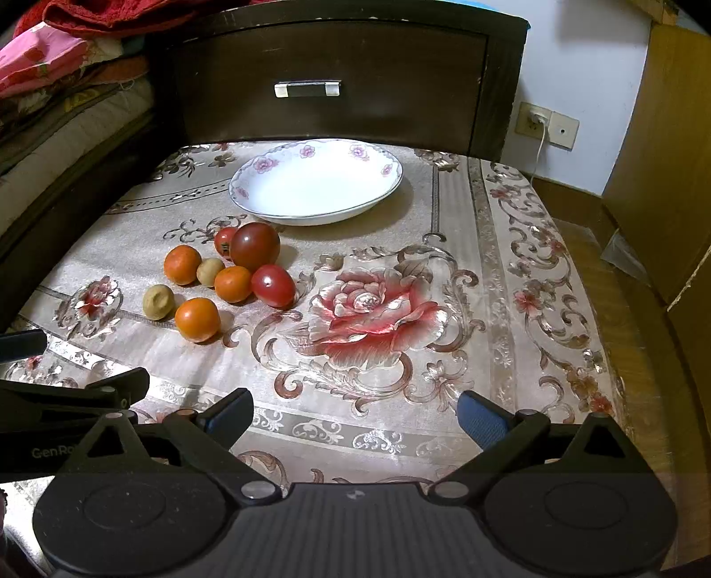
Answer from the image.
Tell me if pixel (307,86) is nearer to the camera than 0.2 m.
No.
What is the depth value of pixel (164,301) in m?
0.225
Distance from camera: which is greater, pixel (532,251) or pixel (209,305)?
pixel (532,251)
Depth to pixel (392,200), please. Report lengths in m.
0.332
